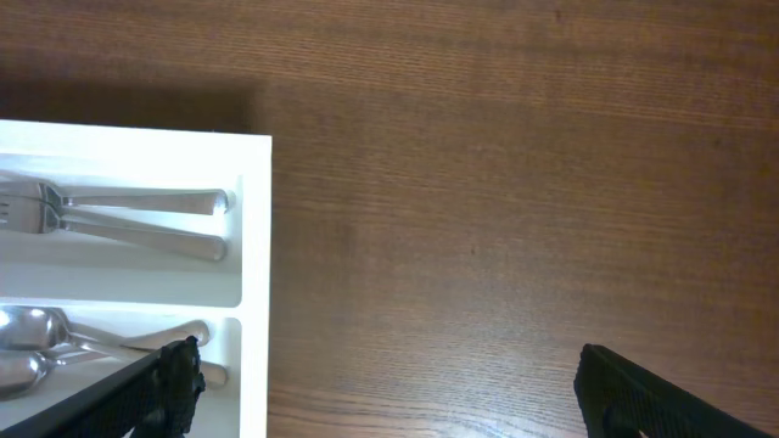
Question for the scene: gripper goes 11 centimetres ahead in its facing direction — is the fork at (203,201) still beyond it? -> Yes.
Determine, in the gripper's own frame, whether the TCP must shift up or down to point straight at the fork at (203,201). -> Down.
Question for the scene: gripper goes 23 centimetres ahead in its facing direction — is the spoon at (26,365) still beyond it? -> No.
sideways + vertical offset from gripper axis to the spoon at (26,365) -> Left: 28.4 centimetres, then down: 16.3 centimetres.
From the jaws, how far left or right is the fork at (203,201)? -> Left: 14.3 centimetres.
